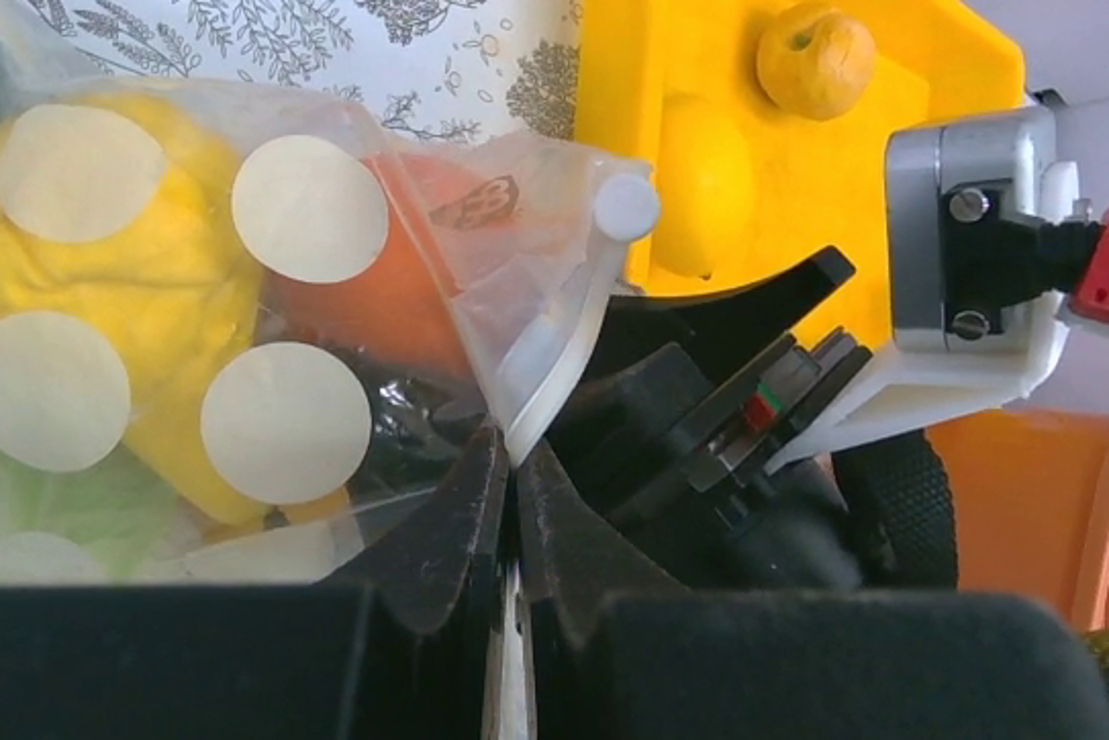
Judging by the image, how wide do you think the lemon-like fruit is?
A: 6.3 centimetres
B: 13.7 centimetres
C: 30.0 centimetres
A: 6.3 centimetres
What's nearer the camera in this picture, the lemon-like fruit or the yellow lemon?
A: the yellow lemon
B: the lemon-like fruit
A: the yellow lemon
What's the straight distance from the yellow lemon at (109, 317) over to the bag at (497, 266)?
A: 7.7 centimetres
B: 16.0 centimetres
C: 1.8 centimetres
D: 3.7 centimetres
A: 7.7 centimetres
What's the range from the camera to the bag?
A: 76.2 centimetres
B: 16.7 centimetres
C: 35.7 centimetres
B: 16.7 centimetres
